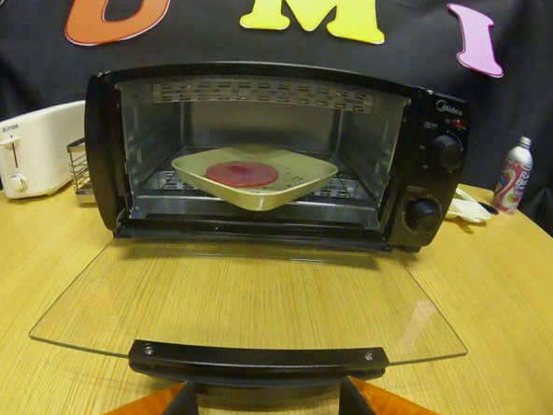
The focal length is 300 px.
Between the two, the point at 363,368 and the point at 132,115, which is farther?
the point at 132,115

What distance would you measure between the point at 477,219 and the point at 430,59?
49.3 cm

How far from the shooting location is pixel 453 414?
12.2 cm

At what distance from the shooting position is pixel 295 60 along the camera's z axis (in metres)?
0.587

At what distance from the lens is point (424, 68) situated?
59.7 cm

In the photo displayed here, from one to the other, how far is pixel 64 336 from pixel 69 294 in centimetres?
5.2

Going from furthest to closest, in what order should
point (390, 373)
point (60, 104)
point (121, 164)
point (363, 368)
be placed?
point (60, 104)
point (121, 164)
point (390, 373)
point (363, 368)

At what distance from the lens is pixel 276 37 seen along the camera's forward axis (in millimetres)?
563

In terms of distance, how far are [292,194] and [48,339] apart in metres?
0.253

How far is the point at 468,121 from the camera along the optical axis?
0.217m

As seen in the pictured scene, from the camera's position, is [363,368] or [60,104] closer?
[363,368]

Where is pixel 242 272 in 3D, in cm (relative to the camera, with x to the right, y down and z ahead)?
(-3.0, 6.4, 25.4)

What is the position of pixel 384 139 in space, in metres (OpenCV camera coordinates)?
(0.100, -0.076, 0.264)

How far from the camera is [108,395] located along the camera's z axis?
0.126 metres

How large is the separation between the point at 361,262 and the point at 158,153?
0.887ft

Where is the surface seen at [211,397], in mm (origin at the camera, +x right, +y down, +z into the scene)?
(-39, 126, 140)

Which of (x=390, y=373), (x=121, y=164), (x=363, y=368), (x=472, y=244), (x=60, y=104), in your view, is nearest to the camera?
(x=363, y=368)

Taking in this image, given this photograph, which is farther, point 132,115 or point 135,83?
point 132,115

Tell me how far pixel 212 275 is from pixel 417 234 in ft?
0.646

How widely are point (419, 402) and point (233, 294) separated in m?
0.168

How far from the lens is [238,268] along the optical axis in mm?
259

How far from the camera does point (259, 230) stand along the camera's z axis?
0.276 meters

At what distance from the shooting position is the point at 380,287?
0.246 metres
